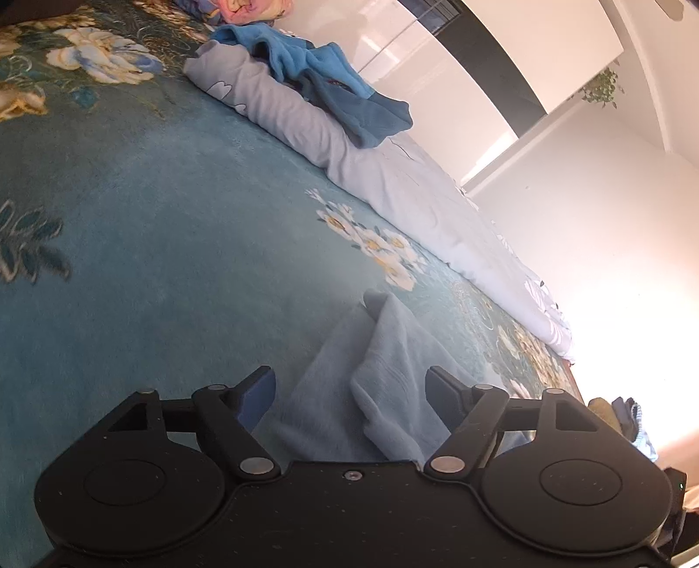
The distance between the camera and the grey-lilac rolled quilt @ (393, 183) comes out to 0.50 m.
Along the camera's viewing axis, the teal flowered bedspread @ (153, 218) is 0.19 m out.
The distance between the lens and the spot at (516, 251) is 2.82 m.
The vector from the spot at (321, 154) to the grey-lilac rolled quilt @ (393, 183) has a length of 0.13 m.
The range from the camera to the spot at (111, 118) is 0.21 m.
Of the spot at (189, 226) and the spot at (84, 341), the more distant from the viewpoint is the spot at (189, 226).
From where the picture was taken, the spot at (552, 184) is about 2.73 m away.
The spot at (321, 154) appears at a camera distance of 0.44 m.
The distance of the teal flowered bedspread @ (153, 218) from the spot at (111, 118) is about 0.14 m.
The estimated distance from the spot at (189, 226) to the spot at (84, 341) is 0.12 m.
